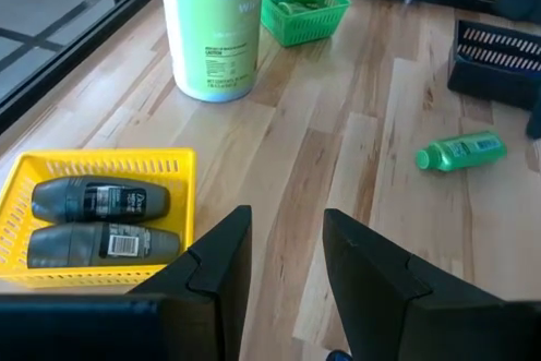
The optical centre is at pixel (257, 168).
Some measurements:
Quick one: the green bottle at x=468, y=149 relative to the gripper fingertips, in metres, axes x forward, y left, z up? (0.264, -0.216, 0.038)
